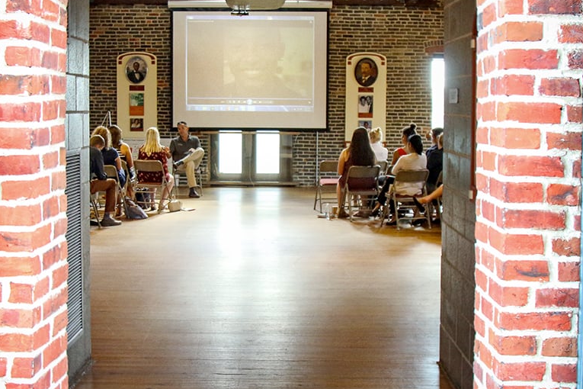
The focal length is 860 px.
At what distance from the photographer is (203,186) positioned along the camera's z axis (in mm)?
15780

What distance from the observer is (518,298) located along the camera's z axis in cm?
252

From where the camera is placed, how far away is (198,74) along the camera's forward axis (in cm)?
1552

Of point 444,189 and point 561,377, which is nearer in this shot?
point 561,377

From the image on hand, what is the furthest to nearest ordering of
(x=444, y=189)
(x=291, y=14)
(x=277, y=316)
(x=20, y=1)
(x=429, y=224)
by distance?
(x=291, y=14) > (x=429, y=224) > (x=277, y=316) > (x=444, y=189) > (x=20, y=1)

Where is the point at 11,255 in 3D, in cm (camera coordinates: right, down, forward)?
(-81, 18, 247)

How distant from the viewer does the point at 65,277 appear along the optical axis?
2.85 meters

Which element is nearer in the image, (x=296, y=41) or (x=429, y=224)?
(x=429, y=224)

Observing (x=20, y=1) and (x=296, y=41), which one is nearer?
(x=20, y=1)

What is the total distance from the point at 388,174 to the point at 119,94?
5.89 metres

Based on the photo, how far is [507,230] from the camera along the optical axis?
8.22 feet

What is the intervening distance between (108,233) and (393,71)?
737 cm

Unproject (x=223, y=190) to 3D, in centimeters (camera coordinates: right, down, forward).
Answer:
(-121, -7, 1530)

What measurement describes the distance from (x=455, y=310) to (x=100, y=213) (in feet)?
25.9

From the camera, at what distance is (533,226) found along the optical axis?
2.51m

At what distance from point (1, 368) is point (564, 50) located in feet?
6.11

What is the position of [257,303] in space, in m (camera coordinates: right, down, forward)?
(-0.26, 0.85, 6.71)

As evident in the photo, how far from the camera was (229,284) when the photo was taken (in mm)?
7422

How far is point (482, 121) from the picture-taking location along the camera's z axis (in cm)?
275

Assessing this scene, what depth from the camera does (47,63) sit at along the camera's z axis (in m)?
2.61

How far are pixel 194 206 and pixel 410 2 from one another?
5.55 meters

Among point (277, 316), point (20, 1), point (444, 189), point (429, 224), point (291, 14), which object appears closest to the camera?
point (20, 1)

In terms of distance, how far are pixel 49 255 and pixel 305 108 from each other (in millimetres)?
13138
